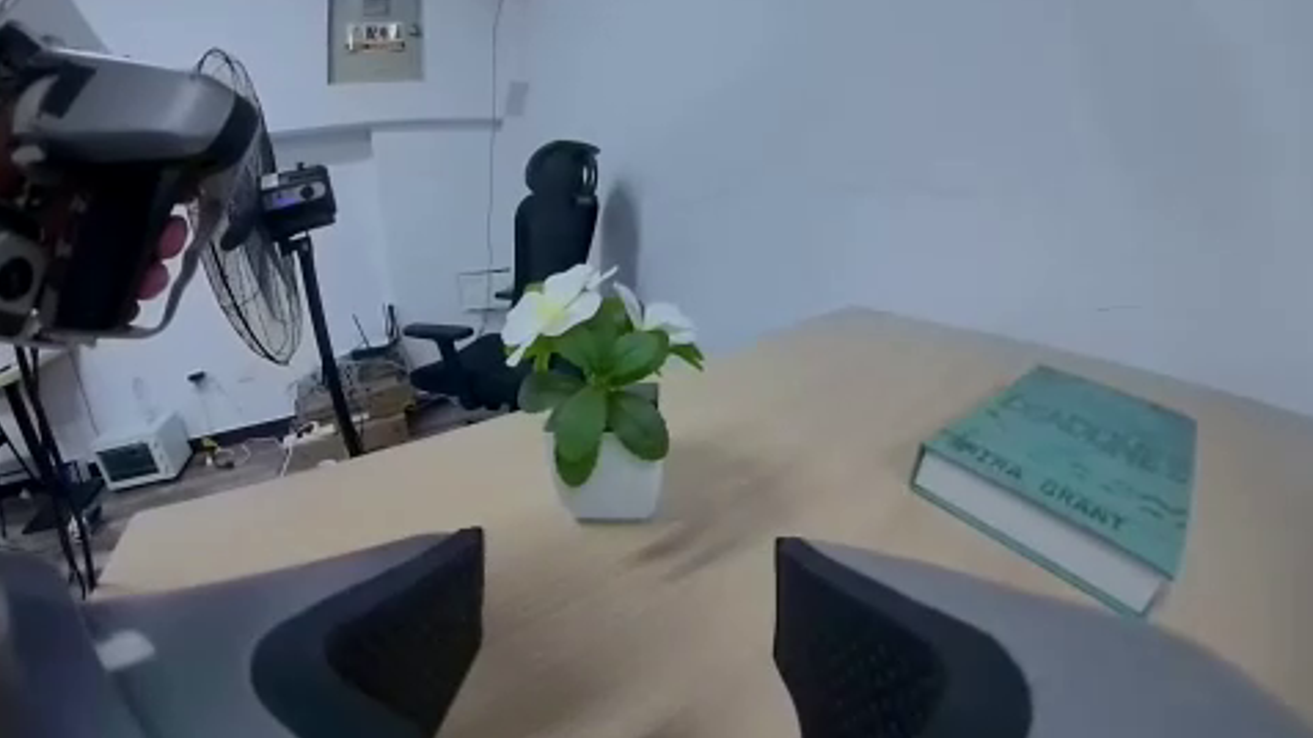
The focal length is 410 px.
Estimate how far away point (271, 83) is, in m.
1.28
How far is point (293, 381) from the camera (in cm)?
159.1
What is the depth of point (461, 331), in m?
1.14
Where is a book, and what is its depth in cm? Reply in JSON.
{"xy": [1000, 464], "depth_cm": 19.0}
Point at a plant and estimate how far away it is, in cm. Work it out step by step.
Pixel: (590, 345)
Edges: (575, 267), (635, 455)
Span in pixels = √((635 - 575)² + (455 - 267)²) = 197 px
Actual span ≈ 10.4 cm
Depth = focal length × actual span / span in pixels = 410 × 10.4 / 197 = 21.6 cm
